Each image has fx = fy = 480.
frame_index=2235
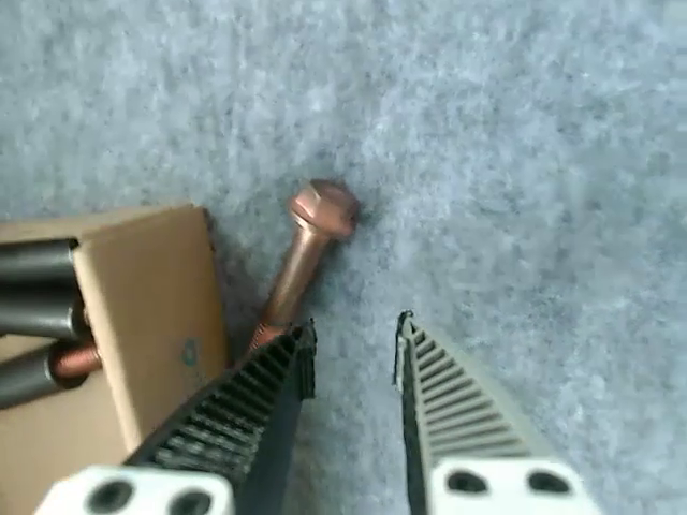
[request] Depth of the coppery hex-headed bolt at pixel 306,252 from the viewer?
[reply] 13.6 centimetres
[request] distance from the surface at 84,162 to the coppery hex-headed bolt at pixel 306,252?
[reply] 8.1 centimetres
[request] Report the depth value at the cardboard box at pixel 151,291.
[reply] 12.3 centimetres
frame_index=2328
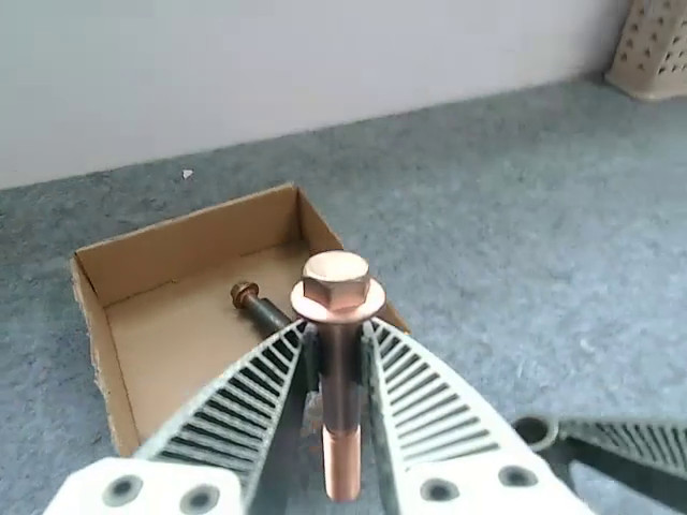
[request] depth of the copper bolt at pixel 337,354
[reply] 12.0 centimetres
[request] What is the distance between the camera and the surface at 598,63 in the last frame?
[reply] 58.3 centimetres
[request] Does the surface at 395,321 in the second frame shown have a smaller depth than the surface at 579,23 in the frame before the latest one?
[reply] nope
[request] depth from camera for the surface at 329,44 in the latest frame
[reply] 44.4 centimetres
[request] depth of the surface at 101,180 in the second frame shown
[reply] 43.3 centimetres
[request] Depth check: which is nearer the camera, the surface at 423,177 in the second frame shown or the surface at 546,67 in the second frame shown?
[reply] the surface at 423,177 in the second frame shown
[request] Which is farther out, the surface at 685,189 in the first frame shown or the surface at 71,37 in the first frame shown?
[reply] the surface at 71,37 in the first frame shown
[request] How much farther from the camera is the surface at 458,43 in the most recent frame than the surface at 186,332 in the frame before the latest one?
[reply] 35.7 centimetres
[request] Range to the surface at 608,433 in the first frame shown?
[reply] 14.2 centimetres
